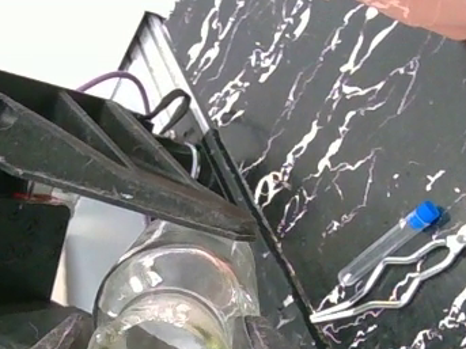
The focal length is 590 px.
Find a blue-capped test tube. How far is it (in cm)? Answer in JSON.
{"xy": [417, 222], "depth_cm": 37.0}
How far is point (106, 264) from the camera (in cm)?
79.7
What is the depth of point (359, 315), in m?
0.406
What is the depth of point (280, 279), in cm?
48.6
